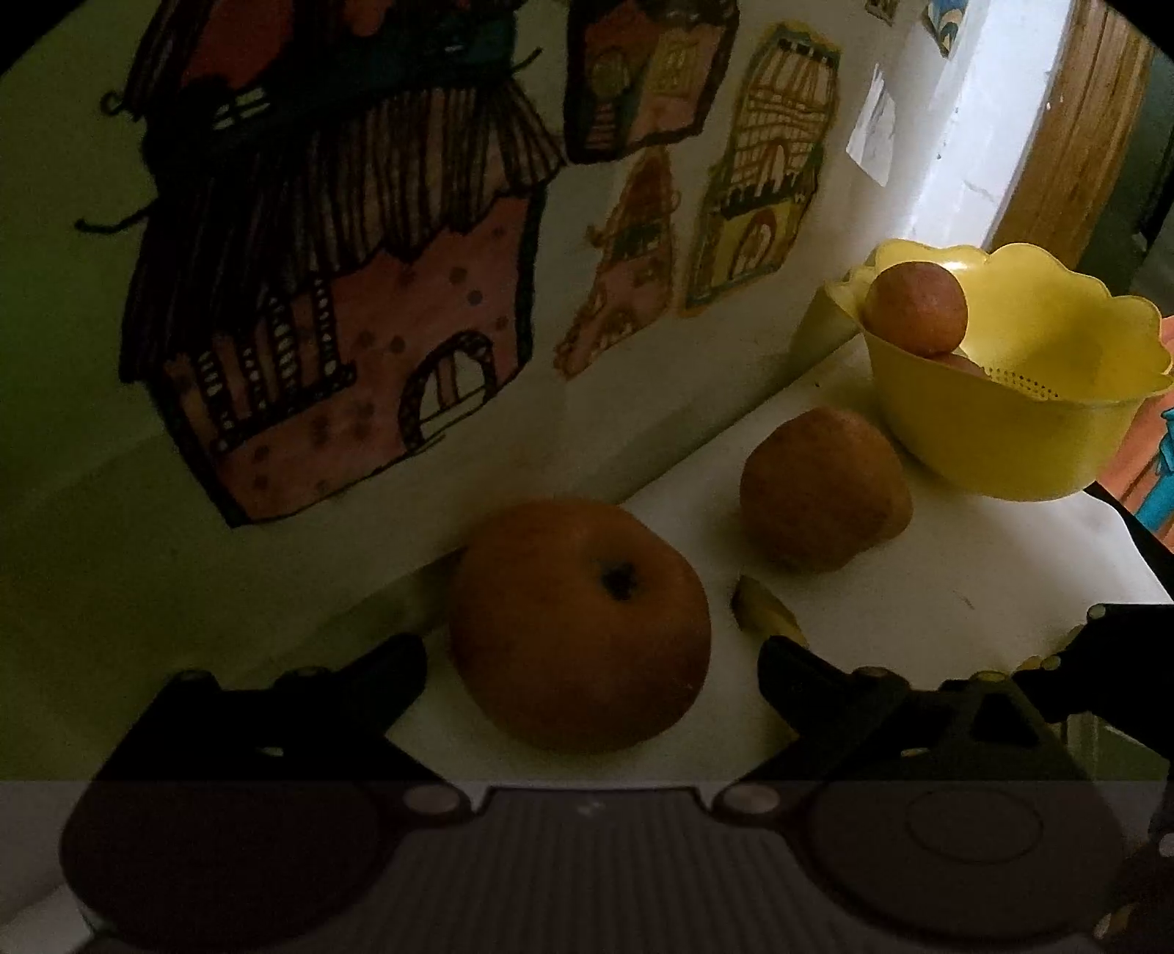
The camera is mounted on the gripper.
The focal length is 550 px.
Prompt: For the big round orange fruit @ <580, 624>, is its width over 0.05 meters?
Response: yep

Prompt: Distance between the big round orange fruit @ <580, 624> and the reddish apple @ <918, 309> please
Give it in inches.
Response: 9.7

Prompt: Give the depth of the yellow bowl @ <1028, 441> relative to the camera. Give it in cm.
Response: 18.7

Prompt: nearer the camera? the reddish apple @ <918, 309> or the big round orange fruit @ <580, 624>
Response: big round orange fruit

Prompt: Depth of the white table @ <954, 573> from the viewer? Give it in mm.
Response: 229

